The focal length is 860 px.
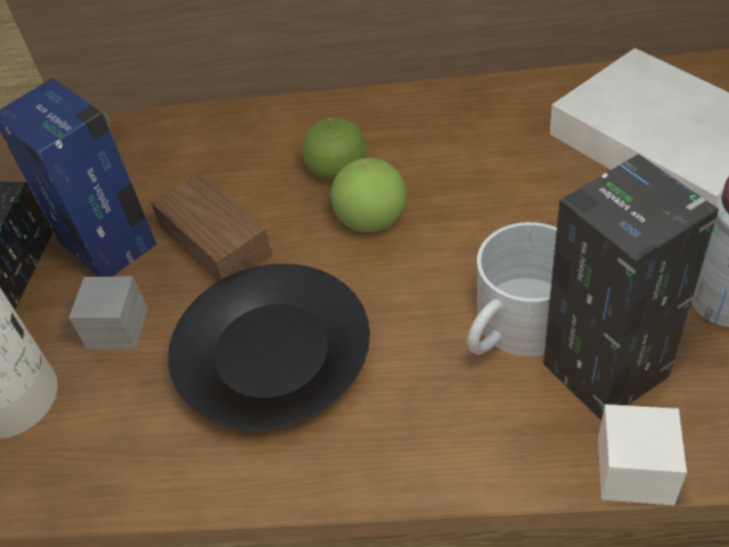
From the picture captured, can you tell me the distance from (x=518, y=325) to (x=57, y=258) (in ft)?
1.577

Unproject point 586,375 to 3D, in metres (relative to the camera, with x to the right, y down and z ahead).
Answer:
(0.174, 0.080, 0.687)

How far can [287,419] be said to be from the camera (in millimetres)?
713

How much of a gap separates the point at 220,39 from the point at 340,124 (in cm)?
38.9

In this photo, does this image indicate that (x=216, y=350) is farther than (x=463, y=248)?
No

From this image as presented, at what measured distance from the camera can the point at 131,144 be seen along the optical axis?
3.268 feet

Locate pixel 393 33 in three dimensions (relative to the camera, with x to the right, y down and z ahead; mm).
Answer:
(40, -329, 1188)

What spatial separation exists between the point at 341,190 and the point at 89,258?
255 mm

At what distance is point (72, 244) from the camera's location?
2.804 feet

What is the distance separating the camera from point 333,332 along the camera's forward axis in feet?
2.557

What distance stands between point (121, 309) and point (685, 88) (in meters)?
0.602

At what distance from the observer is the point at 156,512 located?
0.687 meters

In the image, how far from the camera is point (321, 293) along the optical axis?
80.4 cm

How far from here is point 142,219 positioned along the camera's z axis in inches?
33.54

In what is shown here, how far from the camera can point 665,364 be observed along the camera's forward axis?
0.699 meters

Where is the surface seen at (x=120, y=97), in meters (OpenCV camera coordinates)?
(-0.360, -0.259, 1.257)

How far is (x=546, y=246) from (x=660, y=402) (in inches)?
6.30

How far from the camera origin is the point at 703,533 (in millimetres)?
1556

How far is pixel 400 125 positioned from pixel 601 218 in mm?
425
